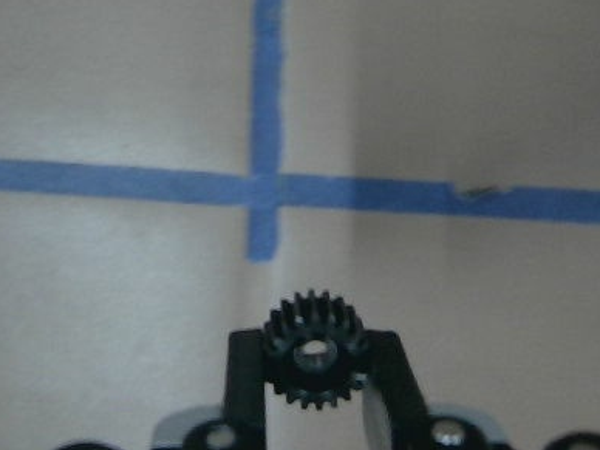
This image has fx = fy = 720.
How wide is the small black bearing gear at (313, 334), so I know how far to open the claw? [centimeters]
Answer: 2.1 centimeters, roughly.
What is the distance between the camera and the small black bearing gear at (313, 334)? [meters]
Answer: Roughly 0.149 meters.
